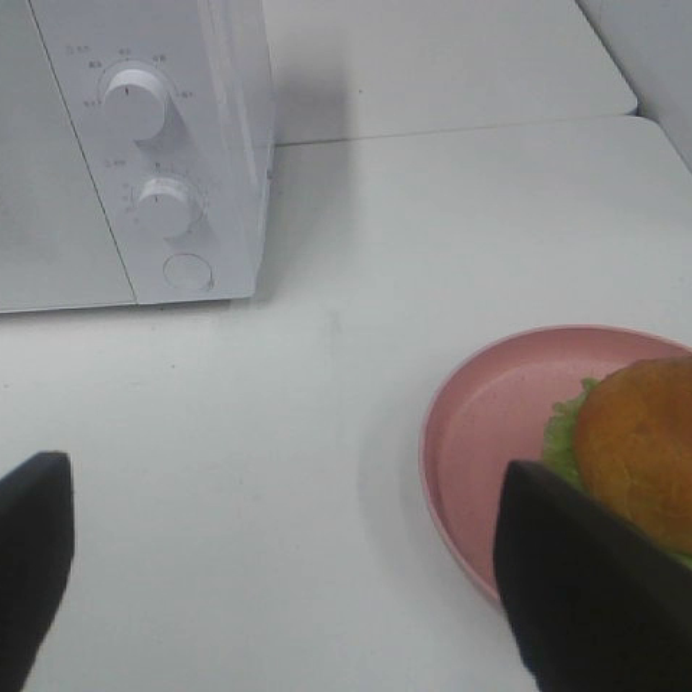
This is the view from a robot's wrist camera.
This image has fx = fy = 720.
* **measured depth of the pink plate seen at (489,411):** 0.450 m
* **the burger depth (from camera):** 0.319 m
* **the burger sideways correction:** right by 0.163 m
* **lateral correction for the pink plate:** right by 0.130 m
